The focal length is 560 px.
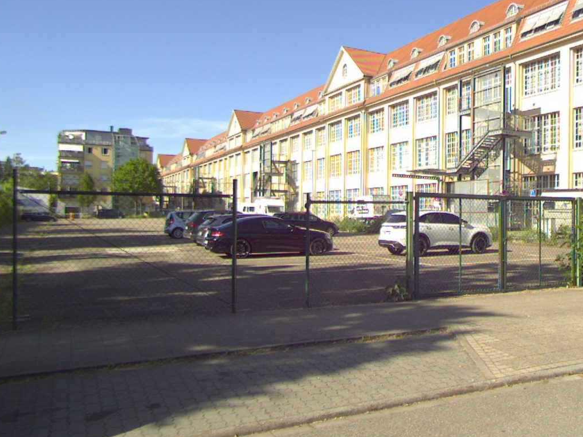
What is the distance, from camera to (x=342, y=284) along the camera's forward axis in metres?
11.9

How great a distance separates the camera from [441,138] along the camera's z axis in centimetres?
6038

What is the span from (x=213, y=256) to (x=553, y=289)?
12.3m

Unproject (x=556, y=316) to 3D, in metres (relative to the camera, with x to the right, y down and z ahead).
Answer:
(3.76, 1.35, 7.53)

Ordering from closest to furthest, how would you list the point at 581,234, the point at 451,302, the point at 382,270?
the point at 451,302, the point at 581,234, the point at 382,270

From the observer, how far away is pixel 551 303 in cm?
832

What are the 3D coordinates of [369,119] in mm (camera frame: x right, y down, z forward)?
(10790, -13239, 76883)

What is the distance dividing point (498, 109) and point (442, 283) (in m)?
35.2

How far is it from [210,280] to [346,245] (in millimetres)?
12086

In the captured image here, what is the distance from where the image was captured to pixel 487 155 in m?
46.6

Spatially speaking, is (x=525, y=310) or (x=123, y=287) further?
(x=123, y=287)

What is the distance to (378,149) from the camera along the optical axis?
244 ft

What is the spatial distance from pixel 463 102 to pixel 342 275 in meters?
49.0

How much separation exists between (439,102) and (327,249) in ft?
143

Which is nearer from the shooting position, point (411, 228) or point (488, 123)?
point (411, 228)

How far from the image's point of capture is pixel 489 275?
1223cm

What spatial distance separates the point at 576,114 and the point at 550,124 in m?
2.68

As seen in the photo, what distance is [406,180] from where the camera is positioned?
219 ft

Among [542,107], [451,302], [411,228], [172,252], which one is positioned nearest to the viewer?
[451,302]

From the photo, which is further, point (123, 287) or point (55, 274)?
point (55, 274)

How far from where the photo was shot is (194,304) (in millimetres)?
10103

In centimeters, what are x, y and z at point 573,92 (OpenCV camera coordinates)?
(2322, -1006, 4314)

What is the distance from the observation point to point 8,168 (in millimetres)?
7282
